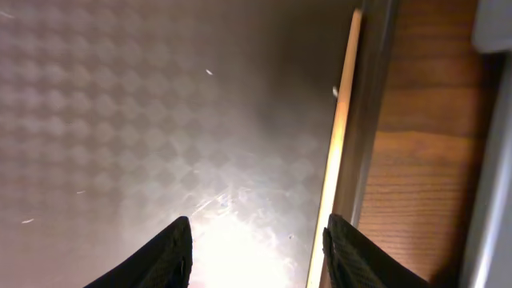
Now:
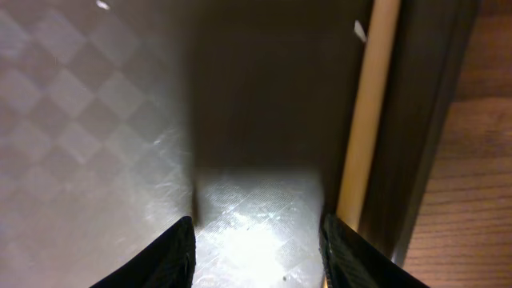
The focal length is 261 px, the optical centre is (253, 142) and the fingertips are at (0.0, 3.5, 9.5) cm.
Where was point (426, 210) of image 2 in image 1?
[377, 197]
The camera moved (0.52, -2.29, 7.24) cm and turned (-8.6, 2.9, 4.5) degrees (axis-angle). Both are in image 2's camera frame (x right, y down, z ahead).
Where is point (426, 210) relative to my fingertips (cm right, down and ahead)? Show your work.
Match in image 1: (377, 197)
Lens distortion: small
With the camera's turn undone = (377, 197) rotated by (8.6, -2.9, -4.5) degrees = (361, 147)
Shift in x = 361 − 426 = -65 px
Pixels from centre = 361 − 253 = 108 px
Depth = (focal length × move right − pixels from centre × move ahead) / shift = (261 × 0.52 − 108 × 7.24) / (-65) = (135.72 − 781.92) / (-65) = -646.2 / (-65) = 9.9 cm
Right of the camera = (x − centre x) × depth / focal length = (426 − 253) × 9.9 / 261 = 6.6 cm
Down from the camera = (y − centre y) × depth / focal length = (210 − 142) × 9.9 / 261 = 2.6 cm
From the fingertips = (right, down, depth) − fingertips = (6.6, 2.6, 9.9) − (0.0, 3.5, 9.5) = (6.6, -0.9, 0.4) cm
Between the fingers? no
